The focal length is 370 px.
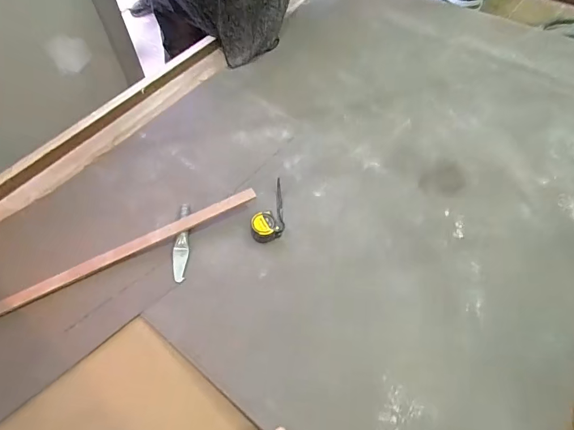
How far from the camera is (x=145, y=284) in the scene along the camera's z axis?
83.9 cm

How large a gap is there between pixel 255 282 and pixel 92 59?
126.2cm

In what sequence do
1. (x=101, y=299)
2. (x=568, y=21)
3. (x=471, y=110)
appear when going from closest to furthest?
1. (x=101, y=299)
2. (x=471, y=110)
3. (x=568, y=21)

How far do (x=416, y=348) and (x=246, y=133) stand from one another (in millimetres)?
746

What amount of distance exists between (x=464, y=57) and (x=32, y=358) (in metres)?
1.376

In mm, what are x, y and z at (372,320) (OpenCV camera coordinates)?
(172, 212, 752)

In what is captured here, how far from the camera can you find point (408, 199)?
0.934 metres

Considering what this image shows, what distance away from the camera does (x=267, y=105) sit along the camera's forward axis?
1217 mm

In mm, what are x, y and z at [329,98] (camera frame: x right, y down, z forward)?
(140, -386, 1234)

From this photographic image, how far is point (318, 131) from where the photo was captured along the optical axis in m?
1.116

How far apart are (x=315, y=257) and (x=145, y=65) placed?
148.8 centimetres

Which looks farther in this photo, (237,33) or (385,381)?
(237,33)

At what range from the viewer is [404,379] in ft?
2.290

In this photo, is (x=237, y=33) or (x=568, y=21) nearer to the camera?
(x=237, y=33)

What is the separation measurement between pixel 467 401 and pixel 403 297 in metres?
0.210

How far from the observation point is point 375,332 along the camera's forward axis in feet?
2.432

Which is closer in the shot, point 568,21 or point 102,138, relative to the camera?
point 102,138

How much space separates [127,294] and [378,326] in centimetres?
55.3

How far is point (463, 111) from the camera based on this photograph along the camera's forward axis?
1.084 m

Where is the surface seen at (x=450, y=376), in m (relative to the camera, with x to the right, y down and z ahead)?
(0.304, 0.300, 0.700)

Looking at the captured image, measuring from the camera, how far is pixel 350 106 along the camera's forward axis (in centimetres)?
120.1

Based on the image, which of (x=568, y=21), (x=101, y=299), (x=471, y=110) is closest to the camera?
(x=101, y=299)

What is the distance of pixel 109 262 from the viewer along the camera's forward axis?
0.850 metres
